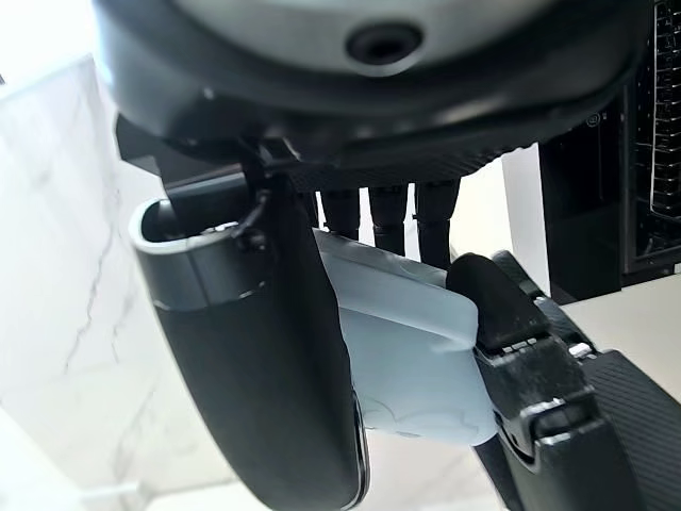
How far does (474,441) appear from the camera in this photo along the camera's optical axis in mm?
125

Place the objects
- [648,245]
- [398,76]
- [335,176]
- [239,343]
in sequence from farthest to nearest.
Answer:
[648,245] → [335,176] → [239,343] → [398,76]

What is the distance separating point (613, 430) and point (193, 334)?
13.7cm

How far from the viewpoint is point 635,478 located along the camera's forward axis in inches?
4.26

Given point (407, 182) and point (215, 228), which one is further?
point (407, 182)

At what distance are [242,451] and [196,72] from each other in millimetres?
86

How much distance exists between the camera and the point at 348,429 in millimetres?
92

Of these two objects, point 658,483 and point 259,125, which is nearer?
point 259,125

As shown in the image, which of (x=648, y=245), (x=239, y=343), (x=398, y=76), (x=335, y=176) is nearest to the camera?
(x=398, y=76)

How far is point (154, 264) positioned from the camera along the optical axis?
6.4 cm

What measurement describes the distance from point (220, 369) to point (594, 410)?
0.117 metres

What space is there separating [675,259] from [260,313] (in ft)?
1.930

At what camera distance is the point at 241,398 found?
7.6cm

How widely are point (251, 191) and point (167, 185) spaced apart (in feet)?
0.053

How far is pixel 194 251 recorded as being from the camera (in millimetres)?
62

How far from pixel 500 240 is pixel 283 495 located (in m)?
0.419

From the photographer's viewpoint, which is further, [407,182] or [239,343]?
[407,182]

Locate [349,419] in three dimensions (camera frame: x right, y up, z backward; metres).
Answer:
(0.002, -0.045, -0.092)

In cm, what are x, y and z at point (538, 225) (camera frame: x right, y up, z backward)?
(24.0, 4.9, -38.9)

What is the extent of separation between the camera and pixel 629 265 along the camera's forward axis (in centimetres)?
42.9

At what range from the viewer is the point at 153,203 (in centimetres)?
6.7

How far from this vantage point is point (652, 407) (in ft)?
0.390

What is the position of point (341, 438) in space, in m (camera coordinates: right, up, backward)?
(0.000, -0.049, -0.090)
